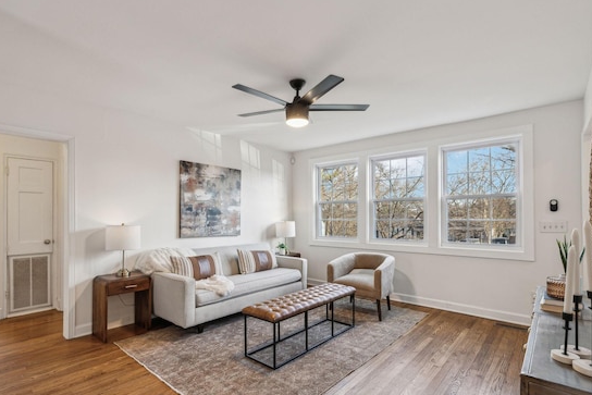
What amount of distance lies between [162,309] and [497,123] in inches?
178

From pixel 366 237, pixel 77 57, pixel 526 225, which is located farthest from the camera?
pixel 366 237

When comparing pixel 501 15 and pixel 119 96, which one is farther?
pixel 119 96

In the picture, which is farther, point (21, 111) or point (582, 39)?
point (21, 111)

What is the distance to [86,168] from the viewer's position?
3.50m

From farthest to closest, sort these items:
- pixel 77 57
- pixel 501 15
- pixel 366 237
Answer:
1. pixel 366 237
2. pixel 77 57
3. pixel 501 15

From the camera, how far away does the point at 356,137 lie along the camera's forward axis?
5158 mm

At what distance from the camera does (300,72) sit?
281 centimetres

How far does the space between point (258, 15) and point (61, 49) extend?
157 cm

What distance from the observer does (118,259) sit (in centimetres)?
372

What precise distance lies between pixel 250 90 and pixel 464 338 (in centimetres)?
320

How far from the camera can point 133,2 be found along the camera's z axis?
1.89m

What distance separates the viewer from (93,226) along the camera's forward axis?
351 cm

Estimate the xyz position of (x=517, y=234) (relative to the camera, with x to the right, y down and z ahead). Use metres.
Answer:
(2.67, 0.46, 4.01)

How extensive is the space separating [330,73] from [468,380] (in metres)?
2.72

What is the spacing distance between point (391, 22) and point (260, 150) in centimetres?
368

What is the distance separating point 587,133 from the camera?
3160 millimetres

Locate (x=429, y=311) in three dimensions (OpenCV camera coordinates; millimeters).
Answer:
(1739, 1505, 4262)

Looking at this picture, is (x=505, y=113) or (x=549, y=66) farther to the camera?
(x=505, y=113)

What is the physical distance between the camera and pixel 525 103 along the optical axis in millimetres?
3723

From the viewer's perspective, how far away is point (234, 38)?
2.29 m

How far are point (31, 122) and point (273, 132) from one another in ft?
9.28

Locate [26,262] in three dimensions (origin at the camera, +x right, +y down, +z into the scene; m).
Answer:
(-3.55, 0.86, 4.10)
